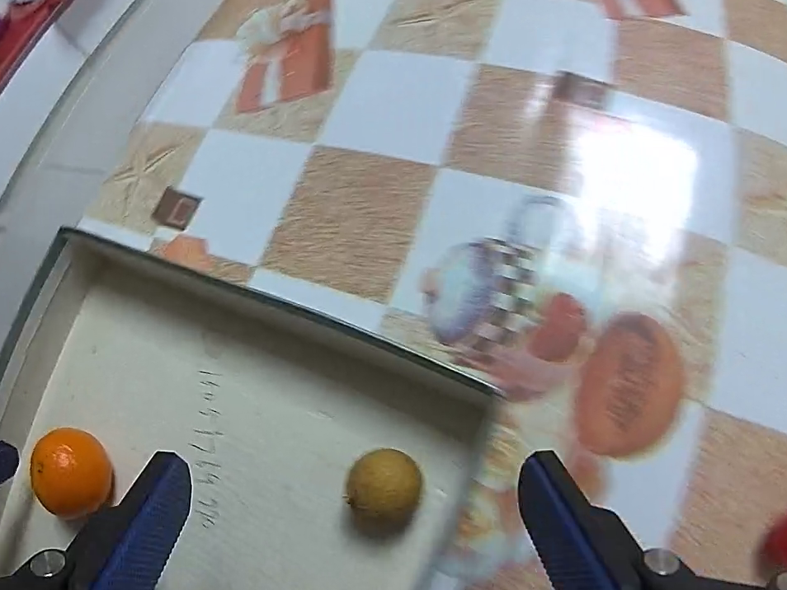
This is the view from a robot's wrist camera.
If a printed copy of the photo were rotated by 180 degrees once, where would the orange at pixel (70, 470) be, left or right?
right
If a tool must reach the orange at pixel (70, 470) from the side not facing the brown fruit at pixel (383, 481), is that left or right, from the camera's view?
left
